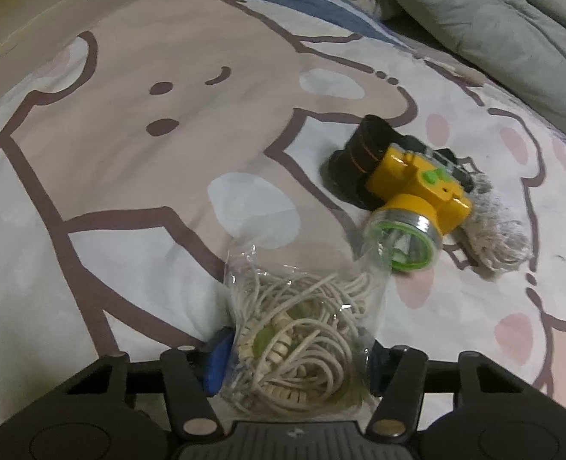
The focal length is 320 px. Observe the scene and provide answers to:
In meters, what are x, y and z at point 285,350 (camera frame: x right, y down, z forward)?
(0.001, 0.049, 0.124)

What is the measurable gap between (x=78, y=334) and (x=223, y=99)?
20.2cm

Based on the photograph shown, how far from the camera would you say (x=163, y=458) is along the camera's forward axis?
1.80 inches

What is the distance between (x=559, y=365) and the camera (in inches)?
6.82

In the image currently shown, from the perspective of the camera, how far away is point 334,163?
22.2 centimetres

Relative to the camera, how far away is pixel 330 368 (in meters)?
0.119

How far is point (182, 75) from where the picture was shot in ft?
0.819

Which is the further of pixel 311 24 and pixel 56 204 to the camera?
pixel 311 24

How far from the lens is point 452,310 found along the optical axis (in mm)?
189

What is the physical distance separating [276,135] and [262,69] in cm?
9.2

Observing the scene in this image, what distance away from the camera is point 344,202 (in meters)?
0.222

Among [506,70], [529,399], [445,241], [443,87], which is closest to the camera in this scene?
[529,399]

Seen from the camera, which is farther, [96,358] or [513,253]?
[513,253]

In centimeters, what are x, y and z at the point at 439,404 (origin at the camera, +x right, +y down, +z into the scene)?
(9.0, 9.9, 14.7)

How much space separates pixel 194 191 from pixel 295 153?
0.083 meters

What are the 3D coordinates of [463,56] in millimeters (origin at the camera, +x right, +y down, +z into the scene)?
(312, -318, 440)

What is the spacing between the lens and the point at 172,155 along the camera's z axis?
0.660 ft

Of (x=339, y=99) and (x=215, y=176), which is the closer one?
(x=215, y=176)

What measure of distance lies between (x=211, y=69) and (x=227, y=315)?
0.718 feet

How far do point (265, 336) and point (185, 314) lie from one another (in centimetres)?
5.0

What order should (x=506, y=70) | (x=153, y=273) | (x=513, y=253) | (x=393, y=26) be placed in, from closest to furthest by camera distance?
(x=153, y=273), (x=513, y=253), (x=506, y=70), (x=393, y=26)

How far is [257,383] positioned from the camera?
117mm

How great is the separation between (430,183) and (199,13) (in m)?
0.314
